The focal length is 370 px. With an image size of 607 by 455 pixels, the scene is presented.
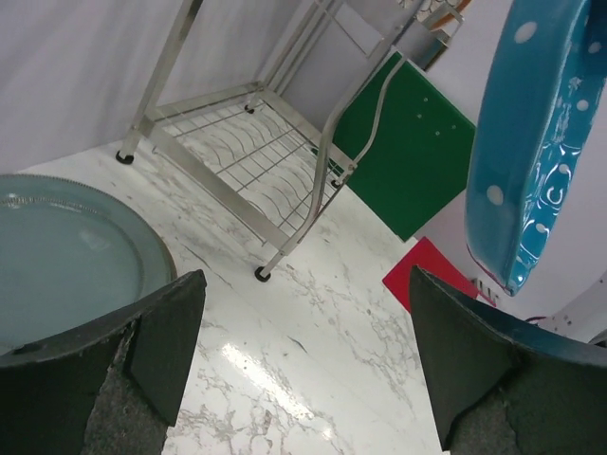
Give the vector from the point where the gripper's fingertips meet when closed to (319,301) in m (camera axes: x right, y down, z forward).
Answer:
(0.017, 0.096, 0.435)

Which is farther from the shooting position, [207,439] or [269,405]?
[269,405]

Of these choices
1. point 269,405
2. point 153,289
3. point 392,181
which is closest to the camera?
point 153,289

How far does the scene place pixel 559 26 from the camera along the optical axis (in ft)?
0.411

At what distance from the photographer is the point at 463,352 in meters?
0.093

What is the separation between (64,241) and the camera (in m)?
0.379

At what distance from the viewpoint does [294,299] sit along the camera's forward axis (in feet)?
1.825

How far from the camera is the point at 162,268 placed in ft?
1.370

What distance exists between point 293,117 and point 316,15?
9.15 inches

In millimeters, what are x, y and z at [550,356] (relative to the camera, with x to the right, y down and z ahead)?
(40, 21, 60)

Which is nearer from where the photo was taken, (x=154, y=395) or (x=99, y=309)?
(x=154, y=395)

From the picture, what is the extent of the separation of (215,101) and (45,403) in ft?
2.278

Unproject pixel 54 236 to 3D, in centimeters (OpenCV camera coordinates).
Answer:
(-26.0, 0.8, 37.6)

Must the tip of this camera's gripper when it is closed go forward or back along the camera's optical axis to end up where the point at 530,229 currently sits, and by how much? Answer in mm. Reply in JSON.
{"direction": "forward", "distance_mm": 104}

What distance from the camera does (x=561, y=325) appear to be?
2.010 feet

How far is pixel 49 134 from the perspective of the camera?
425 millimetres

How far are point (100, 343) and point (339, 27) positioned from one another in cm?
92.3

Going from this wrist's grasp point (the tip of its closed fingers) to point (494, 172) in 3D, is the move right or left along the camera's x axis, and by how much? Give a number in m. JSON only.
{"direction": "right", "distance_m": 0.076}

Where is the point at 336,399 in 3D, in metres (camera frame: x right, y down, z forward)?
(0.036, 0.224, 0.486)

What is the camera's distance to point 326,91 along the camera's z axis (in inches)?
36.67

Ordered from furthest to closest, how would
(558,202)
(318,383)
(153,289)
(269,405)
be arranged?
(318,383) > (269,405) > (153,289) > (558,202)

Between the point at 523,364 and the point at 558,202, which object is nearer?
the point at 523,364

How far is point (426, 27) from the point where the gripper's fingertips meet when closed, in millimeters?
293

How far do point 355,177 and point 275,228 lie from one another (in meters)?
0.423

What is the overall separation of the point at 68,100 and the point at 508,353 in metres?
0.490

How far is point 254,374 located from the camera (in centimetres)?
44.0

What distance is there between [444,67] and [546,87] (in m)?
0.781
